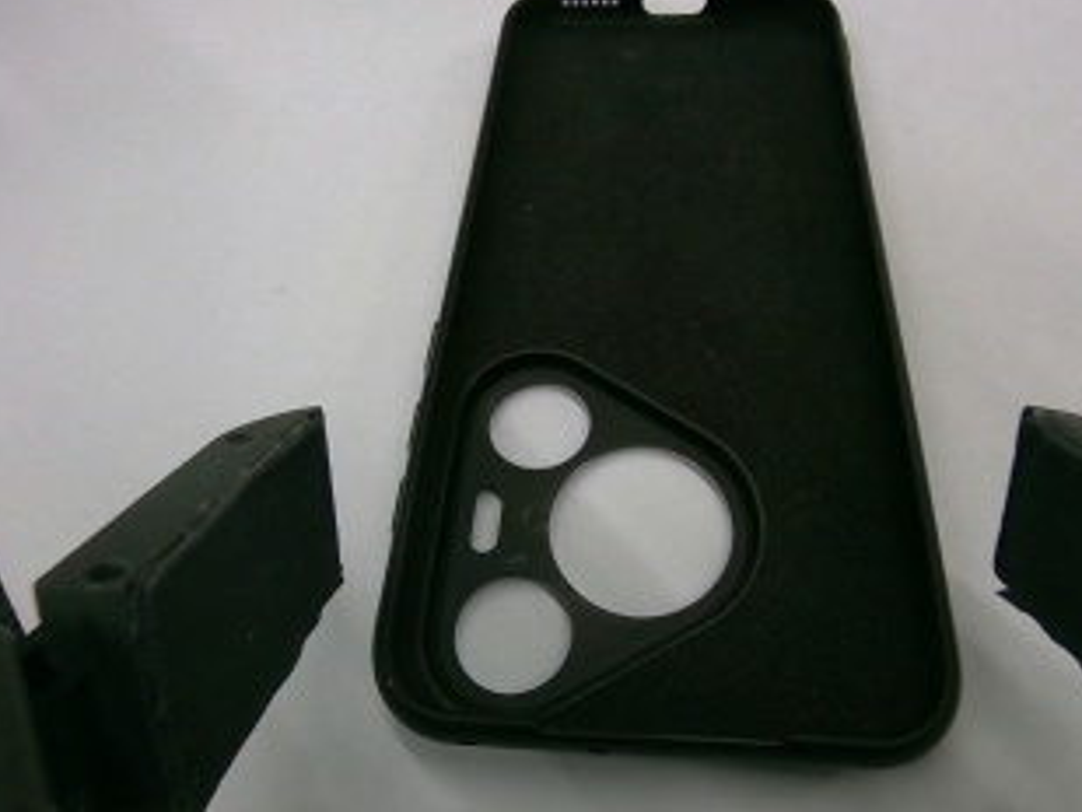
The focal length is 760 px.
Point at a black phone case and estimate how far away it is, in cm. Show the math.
Location: (667, 281)
Edge pixels: (432, 356), (904, 380)
Apparent size = √((904 - 432)² + (380 - 356)²) = 473 px
Physical size ≈ 8.4 cm
Distance = focal length × physical size / apparent size = 760 × 8.4 / 473 = 13.5 cm
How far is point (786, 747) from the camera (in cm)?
10.4
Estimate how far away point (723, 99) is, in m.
0.17
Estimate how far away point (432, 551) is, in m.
0.12
